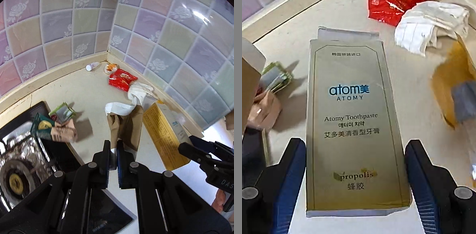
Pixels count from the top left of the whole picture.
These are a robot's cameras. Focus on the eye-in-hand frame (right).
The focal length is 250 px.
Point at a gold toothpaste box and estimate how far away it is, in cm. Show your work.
Pixel: (354, 120)
Opposite edges: (306, 122), (397, 121)
Size in pixels = √((397 − 306)² + (122 − 121)²) = 91 px
True size ≈ 4.4 cm
Depth = focal length × true size ÷ size in pixels = 250 × 4.4 ÷ 91 = 12.1 cm
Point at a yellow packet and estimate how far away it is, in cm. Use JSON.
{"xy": [459, 87], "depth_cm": 20.2}
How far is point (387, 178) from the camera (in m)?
0.101
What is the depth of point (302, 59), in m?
0.382
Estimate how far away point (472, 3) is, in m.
0.274
